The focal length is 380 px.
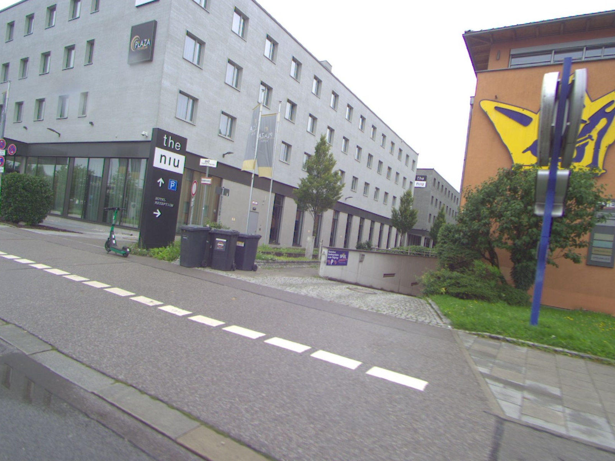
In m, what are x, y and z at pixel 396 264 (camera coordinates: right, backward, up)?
(4.32, -18.43, -1.60)

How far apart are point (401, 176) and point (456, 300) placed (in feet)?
150

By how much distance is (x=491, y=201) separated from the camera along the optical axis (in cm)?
1131

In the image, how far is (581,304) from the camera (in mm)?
12127

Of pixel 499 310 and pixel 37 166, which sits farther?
pixel 37 166

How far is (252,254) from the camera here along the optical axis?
10943 mm

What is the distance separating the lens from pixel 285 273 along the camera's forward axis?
11370 mm

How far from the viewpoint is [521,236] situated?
11.0 metres

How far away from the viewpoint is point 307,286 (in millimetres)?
8967

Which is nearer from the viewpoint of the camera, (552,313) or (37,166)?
(552,313)

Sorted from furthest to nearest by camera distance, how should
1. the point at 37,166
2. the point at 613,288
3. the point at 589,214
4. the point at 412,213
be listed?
the point at 412,213 → the point at 37,166 → the point at 613,288 → the point at 589,214

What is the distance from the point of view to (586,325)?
754 cm

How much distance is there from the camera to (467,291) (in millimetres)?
10282

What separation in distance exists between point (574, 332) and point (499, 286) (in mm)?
5581

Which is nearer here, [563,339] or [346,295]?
[563,339]

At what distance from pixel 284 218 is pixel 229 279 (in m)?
21.7

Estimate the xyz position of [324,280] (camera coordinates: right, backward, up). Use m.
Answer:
(0.52, -11.22, -1.43)

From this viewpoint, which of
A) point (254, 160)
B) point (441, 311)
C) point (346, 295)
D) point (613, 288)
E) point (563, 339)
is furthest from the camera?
point (254, 160)

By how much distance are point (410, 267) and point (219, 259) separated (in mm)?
13253

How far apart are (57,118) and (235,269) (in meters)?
22.4

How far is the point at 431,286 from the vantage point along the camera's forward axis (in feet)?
35.0

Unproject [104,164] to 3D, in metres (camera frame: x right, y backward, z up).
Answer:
(-11.73, -22.20, 3.68)

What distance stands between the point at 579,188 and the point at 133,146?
20056 mm
